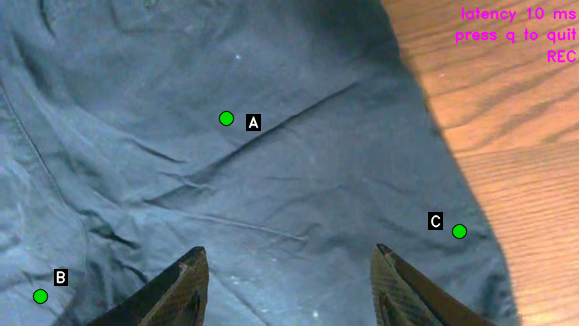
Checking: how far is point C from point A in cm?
My estimate is 20.2cm.

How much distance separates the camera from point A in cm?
Around 22.0cm.

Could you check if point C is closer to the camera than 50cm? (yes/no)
Yes

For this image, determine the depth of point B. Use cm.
Its depth is about 25.9cm.

